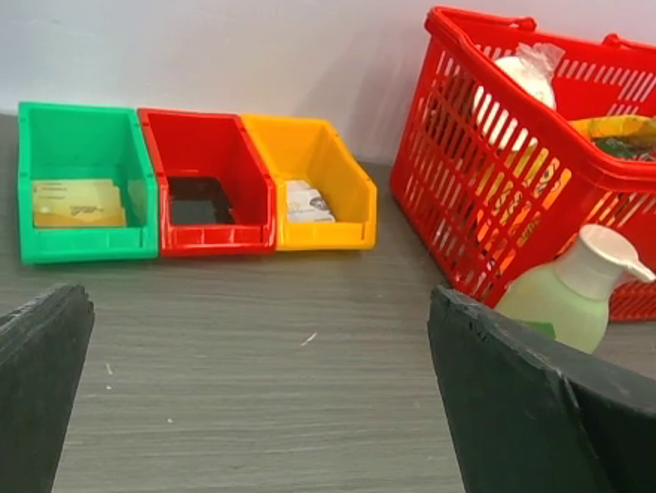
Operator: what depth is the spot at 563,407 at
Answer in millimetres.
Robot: It's 88 millimeters away.
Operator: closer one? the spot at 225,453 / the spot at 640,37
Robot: That would be the spot at 225,453.
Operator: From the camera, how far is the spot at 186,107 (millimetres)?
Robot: It's roughly 757 millimeters from the lens.
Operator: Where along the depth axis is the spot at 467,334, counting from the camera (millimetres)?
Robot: Close to 125 millimeters.
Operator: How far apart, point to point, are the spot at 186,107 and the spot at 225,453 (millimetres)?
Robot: That's roughly 477 millimeters.
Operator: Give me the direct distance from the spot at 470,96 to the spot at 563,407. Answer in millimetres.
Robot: About 566 millimeters.
